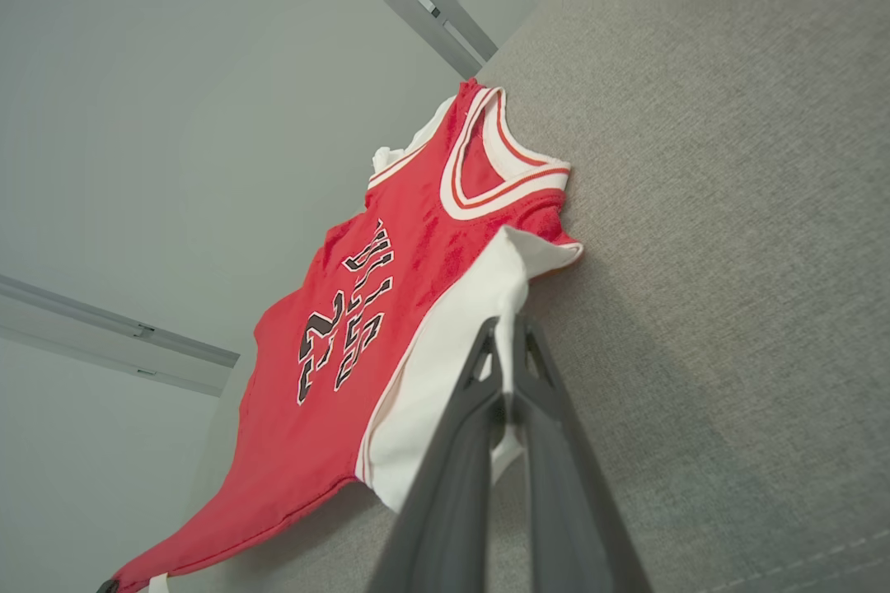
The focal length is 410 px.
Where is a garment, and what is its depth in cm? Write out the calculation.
Pixel: (423, 266)
Opposite edges: (226, 557), (520, 146)
Size in pixels = √((520 − 226)² + (557 − 146)²) = 505 px
Actual size ≈ 31.4 cm
Depth = focal length × actual size ÷ size in pixels = 410 × 31.4 ÷ 505 = 25.5 cm
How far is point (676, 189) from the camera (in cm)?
17.4
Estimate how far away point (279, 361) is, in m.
0.410
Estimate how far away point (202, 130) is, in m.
0.713
